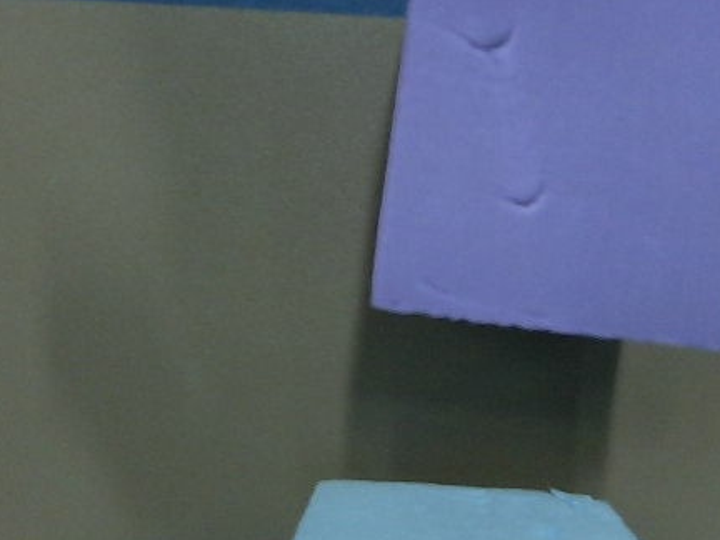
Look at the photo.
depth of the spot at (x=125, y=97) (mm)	168
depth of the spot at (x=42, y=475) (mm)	174
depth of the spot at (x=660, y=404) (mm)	173
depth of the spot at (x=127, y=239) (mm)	170
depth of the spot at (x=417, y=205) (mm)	110
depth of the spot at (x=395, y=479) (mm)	174
